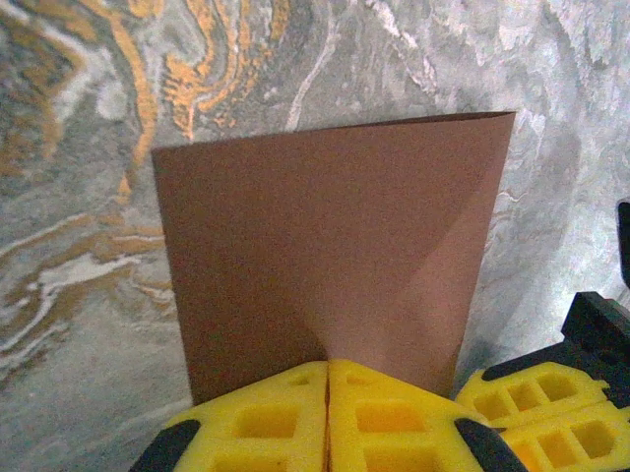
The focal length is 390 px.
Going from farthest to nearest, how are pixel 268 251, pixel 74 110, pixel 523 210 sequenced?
1. pixel 523 210
2. pixel 268 251
3. pixel 74 110

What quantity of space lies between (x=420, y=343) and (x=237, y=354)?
0.070 metres

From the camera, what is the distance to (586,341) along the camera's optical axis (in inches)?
6.32

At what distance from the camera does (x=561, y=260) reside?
21.5 centimetres

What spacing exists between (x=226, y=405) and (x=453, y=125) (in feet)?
0.263

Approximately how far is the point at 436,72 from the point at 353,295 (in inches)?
2.13

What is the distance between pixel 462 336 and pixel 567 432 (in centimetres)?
4.2

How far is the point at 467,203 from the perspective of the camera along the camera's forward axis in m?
0.113

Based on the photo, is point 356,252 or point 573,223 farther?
point 573,223

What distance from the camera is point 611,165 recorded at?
0.226 metres

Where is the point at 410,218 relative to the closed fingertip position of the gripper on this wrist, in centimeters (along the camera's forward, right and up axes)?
(0.3, 2.1, 3.9)

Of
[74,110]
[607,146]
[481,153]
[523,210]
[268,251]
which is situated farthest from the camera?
[607,146]

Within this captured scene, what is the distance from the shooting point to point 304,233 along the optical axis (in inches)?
2.92

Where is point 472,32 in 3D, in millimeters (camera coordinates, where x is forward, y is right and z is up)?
(91, 36, 49)

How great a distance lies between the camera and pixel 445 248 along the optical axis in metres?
0.113

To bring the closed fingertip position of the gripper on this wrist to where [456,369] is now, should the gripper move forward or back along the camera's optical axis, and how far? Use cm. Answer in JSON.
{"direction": "forward", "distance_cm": 6.1}

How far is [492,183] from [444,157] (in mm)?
34

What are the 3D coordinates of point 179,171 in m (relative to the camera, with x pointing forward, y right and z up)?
(0.054, -0.020, 0.009)

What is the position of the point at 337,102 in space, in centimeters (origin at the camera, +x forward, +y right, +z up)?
(7.0, 0.3, 2.4)

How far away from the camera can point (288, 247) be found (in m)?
0.073

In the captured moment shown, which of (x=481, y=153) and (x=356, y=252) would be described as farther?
(x=481, y=153)

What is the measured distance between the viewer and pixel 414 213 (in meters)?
0.097

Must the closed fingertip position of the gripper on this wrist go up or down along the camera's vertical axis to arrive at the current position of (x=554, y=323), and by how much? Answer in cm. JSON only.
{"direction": "down", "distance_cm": 2.3}

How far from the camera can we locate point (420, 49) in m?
0.081

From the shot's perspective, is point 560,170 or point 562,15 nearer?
point 562,15

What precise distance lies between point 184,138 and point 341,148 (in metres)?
0.030

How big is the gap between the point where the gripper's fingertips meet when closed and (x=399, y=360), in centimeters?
3.3
